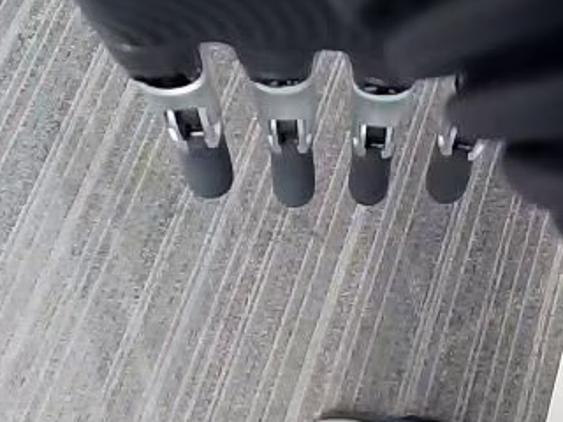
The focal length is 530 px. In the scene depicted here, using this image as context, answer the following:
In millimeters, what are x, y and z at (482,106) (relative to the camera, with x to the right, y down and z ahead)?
(27, -14, 69)

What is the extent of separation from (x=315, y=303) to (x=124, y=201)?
0.795 ft

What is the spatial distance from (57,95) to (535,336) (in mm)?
605

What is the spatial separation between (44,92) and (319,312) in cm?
40.4

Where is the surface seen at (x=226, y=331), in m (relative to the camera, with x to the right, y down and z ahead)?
(-0.056, 0.130, 0.608)

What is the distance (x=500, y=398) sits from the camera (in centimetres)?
53.9

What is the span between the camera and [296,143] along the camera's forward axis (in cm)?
22.6

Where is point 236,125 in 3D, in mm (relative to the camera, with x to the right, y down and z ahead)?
(-48, -99, 639)

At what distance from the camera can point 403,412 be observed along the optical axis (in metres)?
0.56

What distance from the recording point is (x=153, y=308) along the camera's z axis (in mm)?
625

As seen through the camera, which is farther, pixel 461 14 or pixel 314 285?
pixel 314 285

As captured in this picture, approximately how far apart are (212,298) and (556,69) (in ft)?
1.90

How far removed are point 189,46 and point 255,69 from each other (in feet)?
0.13

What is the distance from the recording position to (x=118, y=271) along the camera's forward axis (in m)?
0.64

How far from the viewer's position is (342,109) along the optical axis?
0.61 m

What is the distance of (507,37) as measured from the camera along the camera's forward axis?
57 mm

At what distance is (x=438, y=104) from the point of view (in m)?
0.58

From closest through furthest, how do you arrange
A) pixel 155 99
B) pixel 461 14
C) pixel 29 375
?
pixel 461 14 → pixel 155 99 → pixel 29 375

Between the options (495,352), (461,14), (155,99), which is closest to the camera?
(461,14)

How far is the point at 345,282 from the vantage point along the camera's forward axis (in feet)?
1.94

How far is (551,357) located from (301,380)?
0.889 ft

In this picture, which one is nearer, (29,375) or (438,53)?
(438,53)

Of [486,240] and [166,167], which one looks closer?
[486,240]
